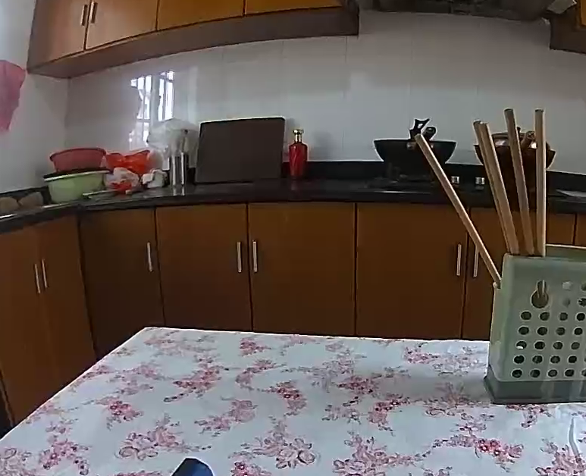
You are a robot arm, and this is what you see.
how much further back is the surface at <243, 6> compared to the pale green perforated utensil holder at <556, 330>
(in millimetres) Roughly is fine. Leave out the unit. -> 1371
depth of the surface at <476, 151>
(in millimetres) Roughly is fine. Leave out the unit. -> 1776
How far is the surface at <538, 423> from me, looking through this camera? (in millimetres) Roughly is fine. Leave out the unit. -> 332
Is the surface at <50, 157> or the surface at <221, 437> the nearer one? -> surface at <221, 437>
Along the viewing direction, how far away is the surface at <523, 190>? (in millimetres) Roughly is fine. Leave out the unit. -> 324
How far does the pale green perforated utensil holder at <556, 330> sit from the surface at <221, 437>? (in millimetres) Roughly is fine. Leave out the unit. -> 303
